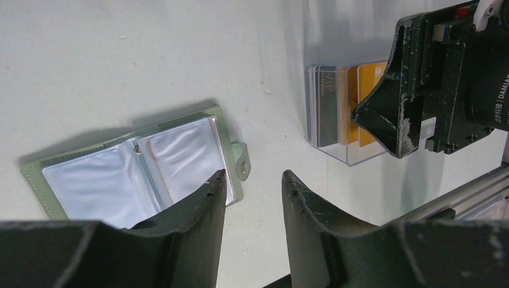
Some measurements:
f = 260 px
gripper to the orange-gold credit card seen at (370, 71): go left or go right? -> I'd say right.
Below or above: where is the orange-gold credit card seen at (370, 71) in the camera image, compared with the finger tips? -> In the camera image, the orange-gold credit card seen at (370, 71) is above the finger tips.
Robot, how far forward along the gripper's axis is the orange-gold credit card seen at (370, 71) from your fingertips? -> It's 144 mm.
